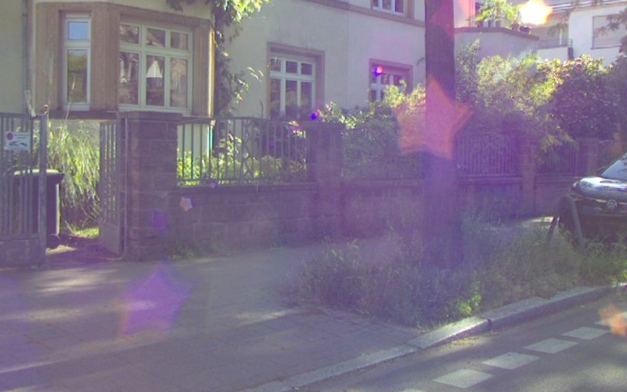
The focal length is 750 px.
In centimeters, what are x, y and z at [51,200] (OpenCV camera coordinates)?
(-366, 6, 1019)

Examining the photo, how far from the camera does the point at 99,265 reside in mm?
8432

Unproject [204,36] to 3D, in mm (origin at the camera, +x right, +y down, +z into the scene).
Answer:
(-2173, -3037, 14554)

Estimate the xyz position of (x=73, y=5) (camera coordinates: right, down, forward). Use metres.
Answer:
(-4.26, -3.25, 12.83)

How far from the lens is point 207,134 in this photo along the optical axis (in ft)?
48.5

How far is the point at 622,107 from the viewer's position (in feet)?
81.1

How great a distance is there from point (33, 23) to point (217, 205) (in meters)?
5.76

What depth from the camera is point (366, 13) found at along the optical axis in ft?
66.8

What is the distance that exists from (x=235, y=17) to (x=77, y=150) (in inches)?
241

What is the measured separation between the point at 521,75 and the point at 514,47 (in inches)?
85.2

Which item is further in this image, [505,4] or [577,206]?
[505,4]

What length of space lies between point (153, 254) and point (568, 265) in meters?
5.07

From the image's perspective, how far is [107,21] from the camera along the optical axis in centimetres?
1288

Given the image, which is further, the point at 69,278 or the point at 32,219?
the point at 32,219

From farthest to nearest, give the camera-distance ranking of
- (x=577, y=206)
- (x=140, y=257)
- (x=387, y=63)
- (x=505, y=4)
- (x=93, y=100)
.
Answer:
(x=505, y=4) > (x=387, y=63) > (x=93, y=100) > (x=577, y=206) > (x=140, y=257)

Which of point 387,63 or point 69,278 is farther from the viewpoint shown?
point 387,63

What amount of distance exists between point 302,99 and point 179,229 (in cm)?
1030

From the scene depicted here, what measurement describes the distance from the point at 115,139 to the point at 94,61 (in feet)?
13.1

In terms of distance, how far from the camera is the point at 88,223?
11450mm

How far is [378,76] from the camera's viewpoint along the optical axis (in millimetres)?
21376

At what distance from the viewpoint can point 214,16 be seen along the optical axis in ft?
51.4

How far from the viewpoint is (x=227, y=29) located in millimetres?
16598

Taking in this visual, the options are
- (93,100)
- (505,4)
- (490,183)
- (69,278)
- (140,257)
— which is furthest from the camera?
(505,4)
